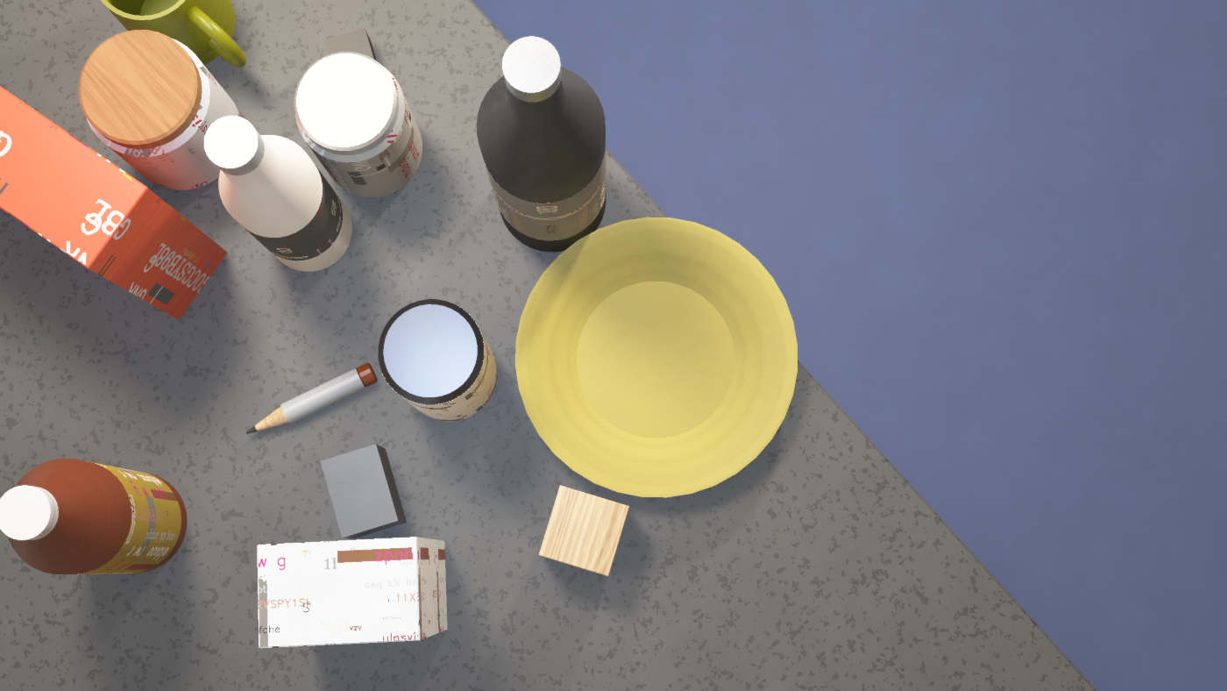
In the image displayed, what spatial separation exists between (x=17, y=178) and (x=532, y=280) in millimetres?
348

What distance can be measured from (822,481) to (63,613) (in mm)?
525

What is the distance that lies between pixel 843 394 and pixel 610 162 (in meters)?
0.812

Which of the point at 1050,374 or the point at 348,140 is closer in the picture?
the point at 348,140

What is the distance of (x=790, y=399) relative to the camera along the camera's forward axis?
1.063 meters

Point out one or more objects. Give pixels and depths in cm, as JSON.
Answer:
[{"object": "jar", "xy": [154, 106], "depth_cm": 99.4}, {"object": "bottle", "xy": [92, 518], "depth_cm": 90.7}]

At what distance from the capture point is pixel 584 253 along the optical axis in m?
1.080

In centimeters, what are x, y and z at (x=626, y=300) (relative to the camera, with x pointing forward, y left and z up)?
(109.1, -0.9, 3.1)

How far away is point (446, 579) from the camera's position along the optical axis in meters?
1.068

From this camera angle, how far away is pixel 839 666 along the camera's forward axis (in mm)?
1060

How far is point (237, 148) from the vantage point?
872 millimetres

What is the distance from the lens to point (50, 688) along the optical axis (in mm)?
1057

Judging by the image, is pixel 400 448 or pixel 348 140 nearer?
pixel 348 140

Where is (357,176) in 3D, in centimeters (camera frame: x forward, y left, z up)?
(104.0, 17.0, 11.2)

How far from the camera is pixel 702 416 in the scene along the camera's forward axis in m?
1.080

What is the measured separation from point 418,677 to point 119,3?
50.3 cm

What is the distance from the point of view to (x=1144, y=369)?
1.854 m

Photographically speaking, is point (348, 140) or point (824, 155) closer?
point (348, 140)
